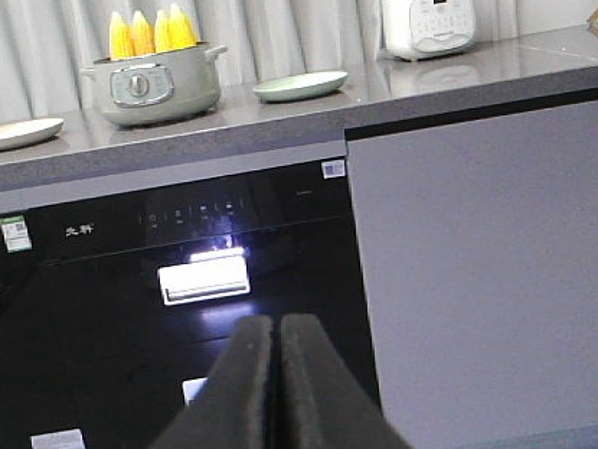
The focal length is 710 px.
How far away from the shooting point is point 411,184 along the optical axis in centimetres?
129.9

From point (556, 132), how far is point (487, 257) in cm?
26.0

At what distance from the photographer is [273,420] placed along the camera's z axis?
0.102m

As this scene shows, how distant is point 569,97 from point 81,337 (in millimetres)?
997

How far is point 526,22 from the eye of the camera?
1840 mm

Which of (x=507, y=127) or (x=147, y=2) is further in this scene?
(x=147, y=2)

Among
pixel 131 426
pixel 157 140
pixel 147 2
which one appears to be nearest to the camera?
pixel 157 140

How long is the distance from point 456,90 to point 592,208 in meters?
0.345

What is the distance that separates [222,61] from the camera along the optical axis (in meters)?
1.849

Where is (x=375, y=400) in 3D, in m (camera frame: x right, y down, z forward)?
(0.151, 0.349, 1.444)

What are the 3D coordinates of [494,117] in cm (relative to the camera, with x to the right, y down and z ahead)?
(34.5, -18.8, 126.3)

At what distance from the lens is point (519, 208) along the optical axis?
1.322 meters

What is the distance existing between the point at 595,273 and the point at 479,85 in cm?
43.4

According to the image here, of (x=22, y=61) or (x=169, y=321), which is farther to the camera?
(x=22, y=61)

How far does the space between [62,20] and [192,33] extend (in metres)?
0.534

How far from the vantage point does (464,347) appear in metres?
1.413

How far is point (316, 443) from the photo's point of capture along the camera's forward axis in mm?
80

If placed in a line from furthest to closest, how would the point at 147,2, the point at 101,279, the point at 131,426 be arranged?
the point at 147,2 > the point at 131,426 > the point at 101,279

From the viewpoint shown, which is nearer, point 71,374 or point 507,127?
point 507,127

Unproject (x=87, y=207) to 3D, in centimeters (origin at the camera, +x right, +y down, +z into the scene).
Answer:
(-38.6, -3.1, 129.1)

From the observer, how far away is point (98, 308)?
1354mm

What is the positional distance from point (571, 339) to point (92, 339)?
922mm

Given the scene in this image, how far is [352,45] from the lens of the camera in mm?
1833
